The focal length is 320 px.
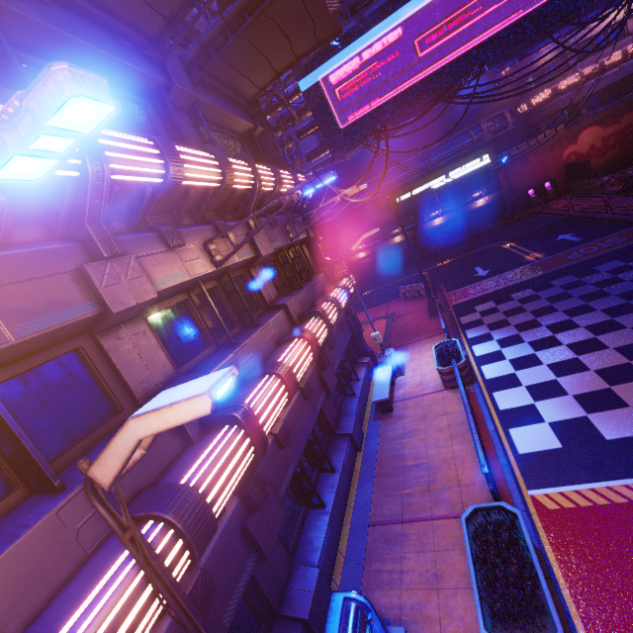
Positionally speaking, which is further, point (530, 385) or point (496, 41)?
point (496, 41)

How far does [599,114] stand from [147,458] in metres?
45.9

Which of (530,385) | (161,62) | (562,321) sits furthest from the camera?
(562,321)

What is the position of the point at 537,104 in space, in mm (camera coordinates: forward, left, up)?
(33656, -23507, 22560)

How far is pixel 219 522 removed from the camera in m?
4.97

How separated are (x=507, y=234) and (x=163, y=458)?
32927mm

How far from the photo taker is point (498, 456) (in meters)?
7.88

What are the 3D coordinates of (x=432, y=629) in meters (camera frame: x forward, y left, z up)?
(5.37, -1.97, -5.31)

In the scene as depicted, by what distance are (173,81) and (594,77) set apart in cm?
4224

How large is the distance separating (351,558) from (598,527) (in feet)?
15.9

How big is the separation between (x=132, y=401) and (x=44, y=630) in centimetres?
266

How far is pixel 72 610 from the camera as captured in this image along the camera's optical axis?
2.75 m

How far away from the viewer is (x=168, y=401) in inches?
76.0

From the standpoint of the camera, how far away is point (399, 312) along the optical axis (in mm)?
21922

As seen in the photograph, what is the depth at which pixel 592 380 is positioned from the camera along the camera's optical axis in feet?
29.6

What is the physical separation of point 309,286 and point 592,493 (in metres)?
9.16

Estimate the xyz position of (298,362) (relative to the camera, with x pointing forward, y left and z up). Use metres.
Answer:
(7.14, 0.41, -1.04)

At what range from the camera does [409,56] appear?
15.2 meters

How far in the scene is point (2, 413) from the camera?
3264mm

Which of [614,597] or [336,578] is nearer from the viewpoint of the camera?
[614,597]

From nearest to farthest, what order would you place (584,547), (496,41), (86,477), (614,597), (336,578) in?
(86,477) < (614,597) < (584,547) < (336,578) < (496,41)

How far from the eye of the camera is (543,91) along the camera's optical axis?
32.4 m

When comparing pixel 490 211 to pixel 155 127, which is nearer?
pixel 155 127
